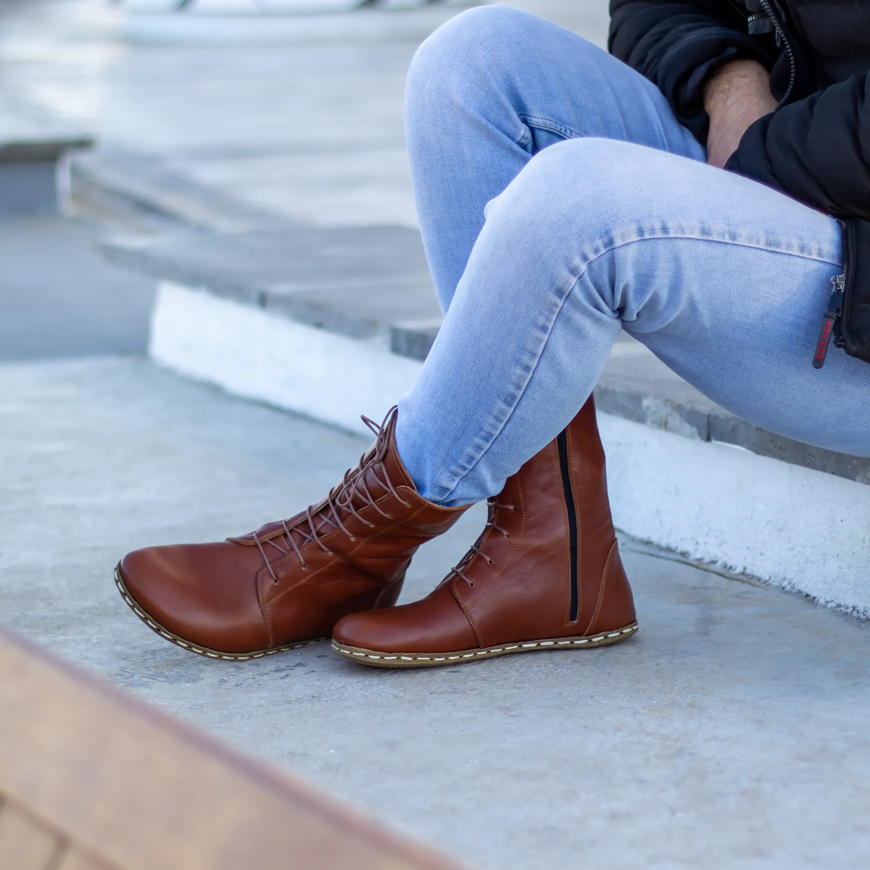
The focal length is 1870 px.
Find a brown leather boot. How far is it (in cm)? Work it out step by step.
Position in the image: (289, 565)
Edges: (146, 623), (464, 508)
Size in pixels = √((464 - 146)² + (623 - 508)²) = 338 px
True size ≈ 30.0 cm
Depth = focal length × true size / size in pixels = 1870 × 30.0 / 338 = 166.0 cm
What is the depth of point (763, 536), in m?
1.914
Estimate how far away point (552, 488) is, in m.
1.662
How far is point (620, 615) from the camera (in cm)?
170.8
